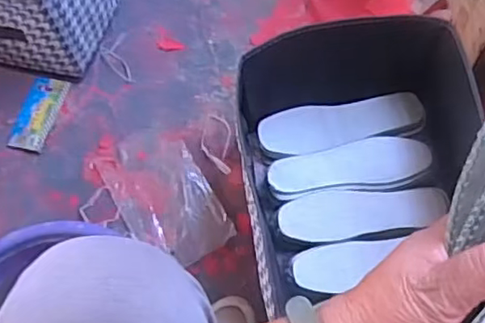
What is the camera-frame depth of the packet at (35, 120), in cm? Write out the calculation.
Edges: (54, 79), (21, 150)
Physical size parallel to the image plane ≈ 11.9 cm
Size in pixels = √((54 - 21)² + (150 - 79)²) = 78 px
Focal length ≈ 610 px
Depth = focal length × physical size / size in pixels = 610 × 11.9 / 78 = 93.1 cm
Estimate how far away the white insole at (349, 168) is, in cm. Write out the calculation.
Edges: (266, 176), (432, 158)
Physical size parallel to the image plane ≈ 22.9 cm
Size in pixels = √((432 - 266)² + (176 - 158)²) = 167 px
Depth = focal length × physical size / size in pixels = 610 × 22.9 / 167 = 83.6 cm
